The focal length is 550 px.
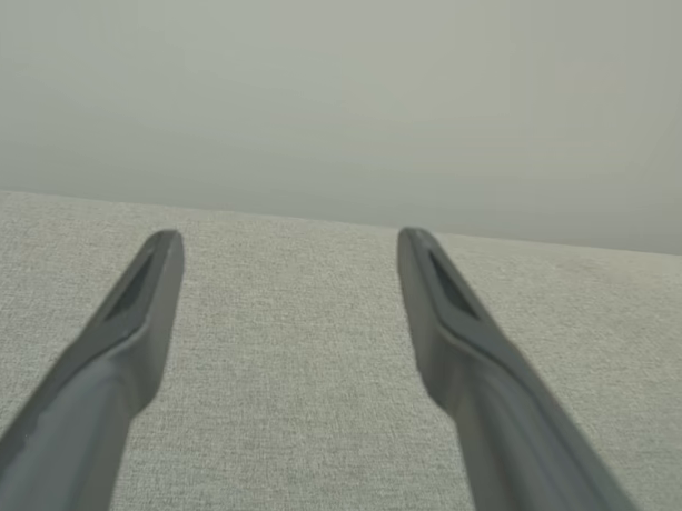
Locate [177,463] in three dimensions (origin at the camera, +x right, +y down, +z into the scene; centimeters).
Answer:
(-7.4, 9.4, 24.4)

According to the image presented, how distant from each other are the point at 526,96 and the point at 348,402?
1.683ft

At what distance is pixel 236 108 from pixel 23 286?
1.276 feet

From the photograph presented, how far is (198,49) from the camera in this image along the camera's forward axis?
595mm

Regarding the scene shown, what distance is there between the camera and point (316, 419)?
0.283m

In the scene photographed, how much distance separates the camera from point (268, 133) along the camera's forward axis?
663 millimetres

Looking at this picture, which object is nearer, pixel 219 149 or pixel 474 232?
pixel 219 149

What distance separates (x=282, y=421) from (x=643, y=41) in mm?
628

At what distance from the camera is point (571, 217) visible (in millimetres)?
777

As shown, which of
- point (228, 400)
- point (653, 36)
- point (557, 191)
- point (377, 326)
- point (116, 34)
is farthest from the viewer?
point (557, 191)

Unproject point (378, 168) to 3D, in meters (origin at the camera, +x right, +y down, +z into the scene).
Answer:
(0.048, -0.114, 0.706)

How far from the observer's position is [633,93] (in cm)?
68.6

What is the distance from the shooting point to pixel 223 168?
0.683 metres

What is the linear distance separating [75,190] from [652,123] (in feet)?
2.441

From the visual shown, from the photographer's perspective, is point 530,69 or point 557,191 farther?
point 557,191

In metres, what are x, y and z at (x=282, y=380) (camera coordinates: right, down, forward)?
(-0.032, 0.068, 0.299)

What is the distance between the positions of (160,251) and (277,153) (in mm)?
602

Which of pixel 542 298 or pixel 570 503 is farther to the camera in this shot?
pixel 542 298

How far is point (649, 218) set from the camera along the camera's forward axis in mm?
792

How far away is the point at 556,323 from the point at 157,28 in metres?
0.500

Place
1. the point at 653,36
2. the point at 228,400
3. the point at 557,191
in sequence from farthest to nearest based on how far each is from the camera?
the point at 557,191, the point at 653,36, the point at 228,400

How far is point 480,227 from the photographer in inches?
30.42

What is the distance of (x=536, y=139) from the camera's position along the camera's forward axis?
2.317ft
